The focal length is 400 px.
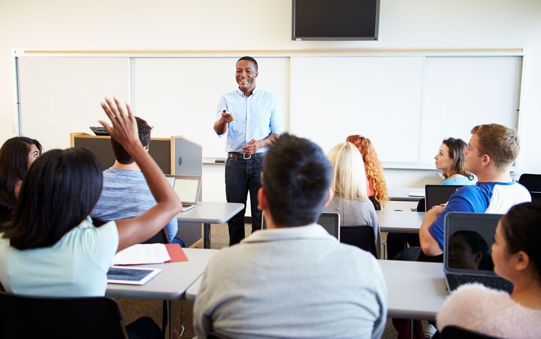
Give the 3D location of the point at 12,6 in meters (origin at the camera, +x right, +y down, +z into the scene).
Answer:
(-3.47, -2.20, 5.43)

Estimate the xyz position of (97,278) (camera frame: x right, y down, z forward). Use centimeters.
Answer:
(-50, 31, 116)

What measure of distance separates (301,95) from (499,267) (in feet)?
13.7

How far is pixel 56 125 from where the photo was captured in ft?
17.9

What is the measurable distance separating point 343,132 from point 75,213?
4185 millimetres

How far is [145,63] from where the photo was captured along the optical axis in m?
5.26

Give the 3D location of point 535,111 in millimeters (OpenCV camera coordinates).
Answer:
(3074, -669, 4680)

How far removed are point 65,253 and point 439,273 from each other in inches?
51.4

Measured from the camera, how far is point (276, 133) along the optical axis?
3643 mm

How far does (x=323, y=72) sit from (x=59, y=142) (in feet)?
11.9

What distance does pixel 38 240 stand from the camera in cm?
111

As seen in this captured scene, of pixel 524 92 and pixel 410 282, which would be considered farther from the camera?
pixel 524 92

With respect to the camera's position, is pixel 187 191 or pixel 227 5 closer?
pixel 187 191

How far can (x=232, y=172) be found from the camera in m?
3.41

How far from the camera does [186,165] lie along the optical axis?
3.53 meters

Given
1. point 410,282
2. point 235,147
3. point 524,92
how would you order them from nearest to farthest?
point 410,282
point 235,147
point 524,92

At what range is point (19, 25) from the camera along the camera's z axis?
5434 millimetres

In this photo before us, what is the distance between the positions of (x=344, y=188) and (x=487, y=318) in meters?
1.28

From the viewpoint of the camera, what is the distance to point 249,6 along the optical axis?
4996mm

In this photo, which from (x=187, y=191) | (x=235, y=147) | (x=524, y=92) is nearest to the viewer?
(x=187, y=191)

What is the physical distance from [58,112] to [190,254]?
4.58 meters

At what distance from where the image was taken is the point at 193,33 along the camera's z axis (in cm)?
512
